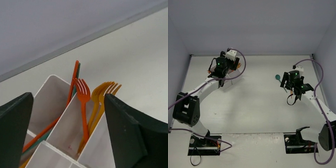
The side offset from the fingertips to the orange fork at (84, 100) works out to 2 cm to the right.
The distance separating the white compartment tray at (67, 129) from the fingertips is 15 cm.
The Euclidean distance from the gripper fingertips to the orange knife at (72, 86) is 11 cm.
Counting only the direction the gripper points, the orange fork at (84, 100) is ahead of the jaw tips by 5 cm.
